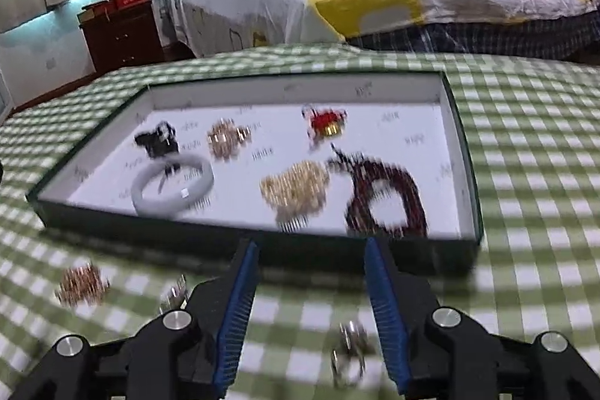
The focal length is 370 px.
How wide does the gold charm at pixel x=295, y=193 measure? 4.4 cm
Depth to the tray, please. 32.6 cm
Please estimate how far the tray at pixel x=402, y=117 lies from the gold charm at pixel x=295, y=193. 14.2 cm
